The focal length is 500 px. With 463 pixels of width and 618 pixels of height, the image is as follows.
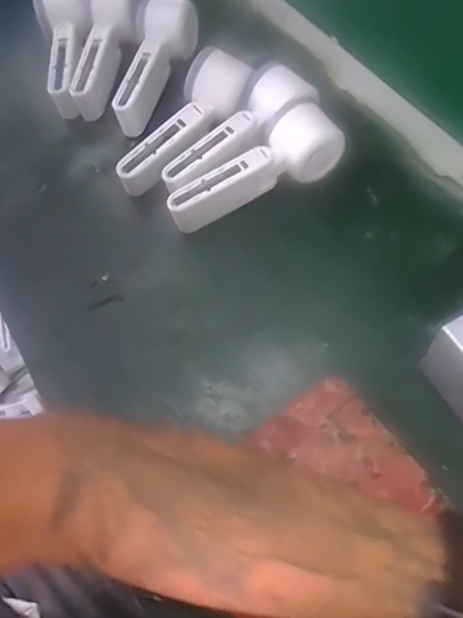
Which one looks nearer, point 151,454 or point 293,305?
point 151,454

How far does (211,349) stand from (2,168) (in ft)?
0.941

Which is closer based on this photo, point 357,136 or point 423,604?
point 423,604

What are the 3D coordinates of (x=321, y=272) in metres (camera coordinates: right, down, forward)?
(0.077, -0.031, 0.421)

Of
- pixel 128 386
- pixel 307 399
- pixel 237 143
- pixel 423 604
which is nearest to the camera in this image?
pixel 423 604

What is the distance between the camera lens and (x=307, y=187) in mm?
440

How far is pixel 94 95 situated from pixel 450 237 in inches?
14.45

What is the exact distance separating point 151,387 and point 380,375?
0.181 metres

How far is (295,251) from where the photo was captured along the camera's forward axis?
42.6 cm

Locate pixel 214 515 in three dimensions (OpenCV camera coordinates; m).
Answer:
(-0.008, 0.094, 0.231)

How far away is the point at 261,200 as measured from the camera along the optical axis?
44.7cm

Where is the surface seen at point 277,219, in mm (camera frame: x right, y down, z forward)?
(40, -78, 431)

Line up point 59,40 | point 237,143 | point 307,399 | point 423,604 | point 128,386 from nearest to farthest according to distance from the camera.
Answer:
point 423,604, point 307,399, point 128,386, point 237,143, point 59,40

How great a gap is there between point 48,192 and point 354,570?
41.9 cm

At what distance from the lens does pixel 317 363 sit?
0.397 m

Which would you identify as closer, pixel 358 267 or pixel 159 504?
pixel 159 504

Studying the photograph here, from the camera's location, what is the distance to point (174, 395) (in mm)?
399

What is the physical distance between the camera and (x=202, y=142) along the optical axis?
0.448 metres

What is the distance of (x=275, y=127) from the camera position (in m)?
0.439

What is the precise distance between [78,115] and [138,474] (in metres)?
0.406

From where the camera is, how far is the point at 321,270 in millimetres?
421

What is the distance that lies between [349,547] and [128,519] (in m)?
0.100

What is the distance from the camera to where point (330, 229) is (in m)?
0.435
